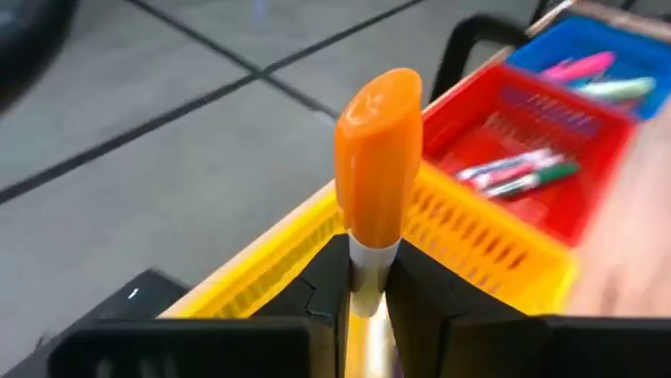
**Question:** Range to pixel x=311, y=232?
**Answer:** 7 in

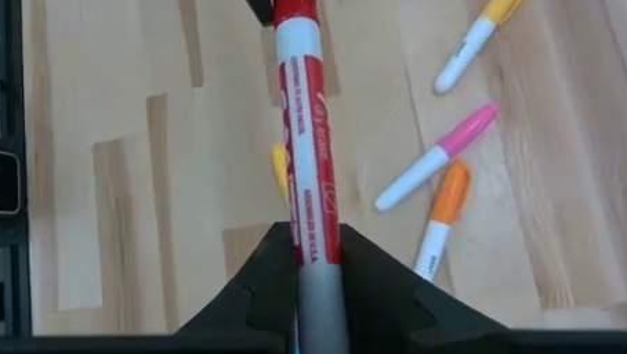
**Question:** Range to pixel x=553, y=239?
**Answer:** 11 in

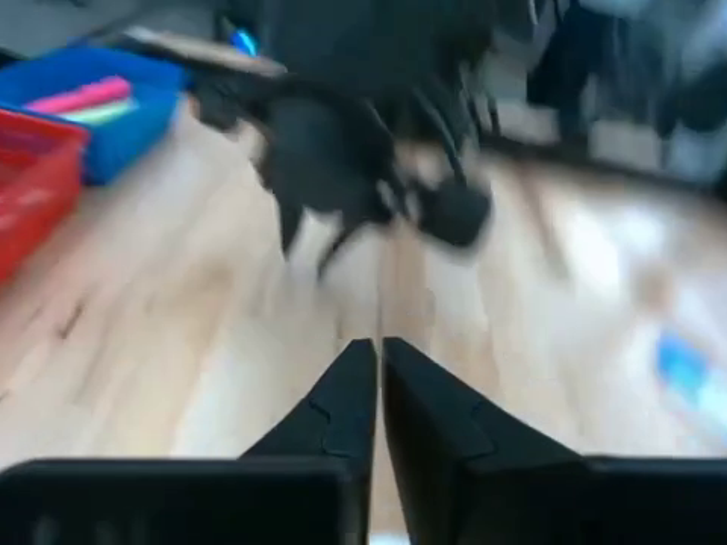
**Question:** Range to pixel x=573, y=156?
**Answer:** 24 in

